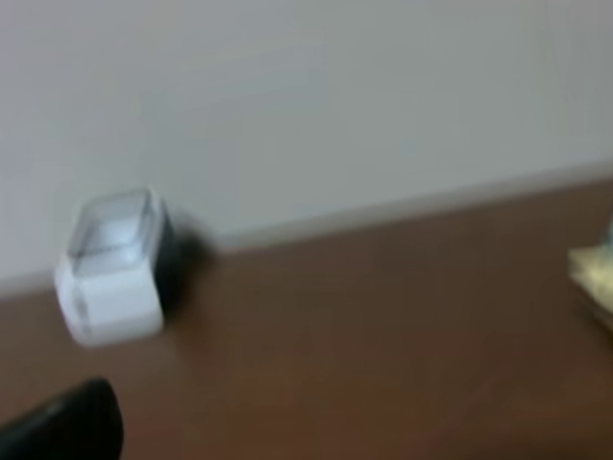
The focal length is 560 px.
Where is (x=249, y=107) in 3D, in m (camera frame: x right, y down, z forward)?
(-0.054, -0.123, 0.575)

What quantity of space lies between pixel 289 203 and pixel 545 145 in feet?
0.943

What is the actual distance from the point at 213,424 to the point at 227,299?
0.567 feet

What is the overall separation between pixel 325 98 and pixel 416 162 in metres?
0.118

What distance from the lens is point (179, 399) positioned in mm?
435

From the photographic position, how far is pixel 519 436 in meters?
0.309

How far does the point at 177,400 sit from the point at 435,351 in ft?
0.638

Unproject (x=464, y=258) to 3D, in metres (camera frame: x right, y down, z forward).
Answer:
(0.147, 0.026, 0.503)

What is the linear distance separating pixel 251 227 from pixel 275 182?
6.2cm

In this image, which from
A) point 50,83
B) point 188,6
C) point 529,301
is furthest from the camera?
point 50,83

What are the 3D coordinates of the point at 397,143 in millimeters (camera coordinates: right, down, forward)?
(98, -92, 585)

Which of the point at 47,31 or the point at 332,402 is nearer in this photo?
the point at 332,402

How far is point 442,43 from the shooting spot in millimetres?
536

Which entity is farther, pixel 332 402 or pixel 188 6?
pixel 188 6

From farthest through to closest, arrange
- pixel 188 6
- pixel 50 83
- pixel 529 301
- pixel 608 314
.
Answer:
pixel 50 83
pixel 188 6
pixel 529 301
pixel 608 314

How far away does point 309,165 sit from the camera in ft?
1.969

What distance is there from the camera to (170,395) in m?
0.442

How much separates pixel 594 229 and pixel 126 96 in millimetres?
471

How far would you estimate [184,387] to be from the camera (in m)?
0.447

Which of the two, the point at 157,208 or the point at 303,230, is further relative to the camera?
the point at 303,230

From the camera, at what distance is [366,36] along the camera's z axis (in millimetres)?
537

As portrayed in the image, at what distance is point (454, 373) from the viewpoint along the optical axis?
0.373m

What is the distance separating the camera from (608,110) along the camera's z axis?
21.76 inches
